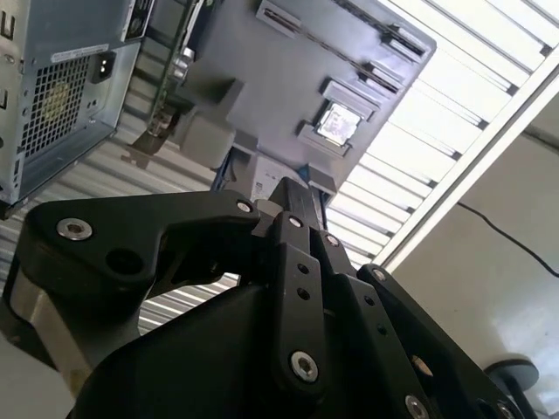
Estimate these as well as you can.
Please tell me the depth of the surface at (352, 260) as seen from the camera. (Unit: cm) Format: JSON
=> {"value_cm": 45.3}
Find which of the surface at (174, 231) and the fixture at (261, 78) lies farther from the camera. Format: JSON
=> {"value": "fixture at (261, 78)"}
Between the surface at (318, 180) and the surface at (206, 352), which is further from where the shot was taken? Format: JSON
=> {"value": "surface at (318, 180)"}
